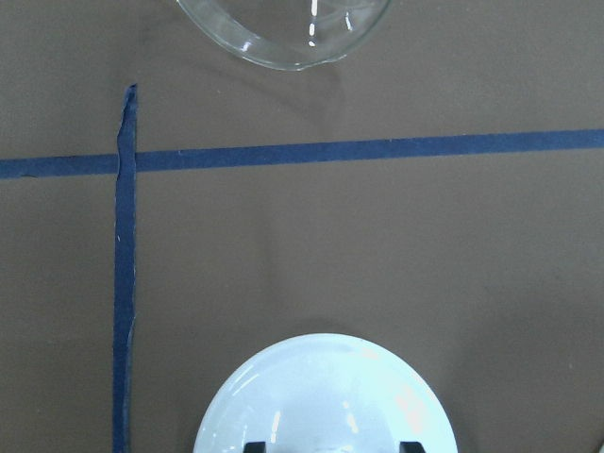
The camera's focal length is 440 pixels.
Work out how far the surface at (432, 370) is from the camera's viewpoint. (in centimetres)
19.5

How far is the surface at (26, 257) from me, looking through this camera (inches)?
7.9

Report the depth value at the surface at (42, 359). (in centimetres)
19.2

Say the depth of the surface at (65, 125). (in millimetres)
211

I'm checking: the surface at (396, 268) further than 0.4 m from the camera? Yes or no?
No

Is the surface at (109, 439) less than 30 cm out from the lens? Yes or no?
Yes

